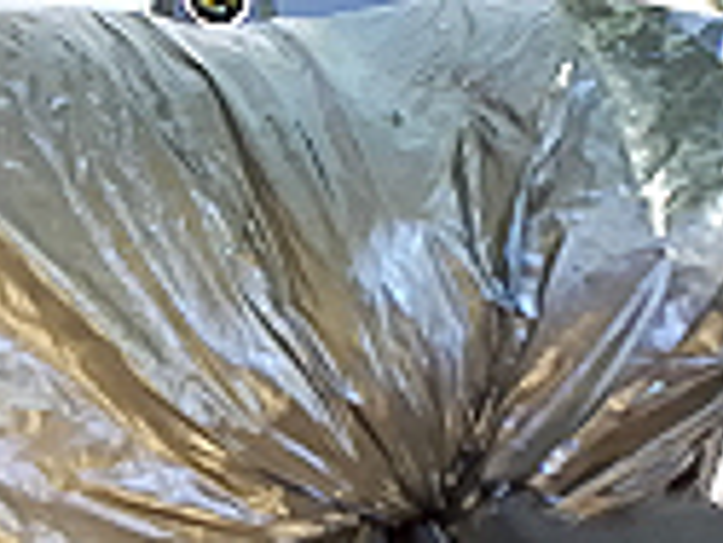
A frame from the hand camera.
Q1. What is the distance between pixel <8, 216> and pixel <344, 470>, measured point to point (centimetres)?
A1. 10.6 centimetres.

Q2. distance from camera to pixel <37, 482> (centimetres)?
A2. 11.9 centimetres.

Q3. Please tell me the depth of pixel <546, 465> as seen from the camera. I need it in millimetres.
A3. 128 millimetres.

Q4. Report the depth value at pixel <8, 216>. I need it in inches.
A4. 5.1 inches.

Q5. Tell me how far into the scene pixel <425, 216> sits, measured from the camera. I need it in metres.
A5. 0.129 metres.

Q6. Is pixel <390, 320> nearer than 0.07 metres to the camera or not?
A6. No.

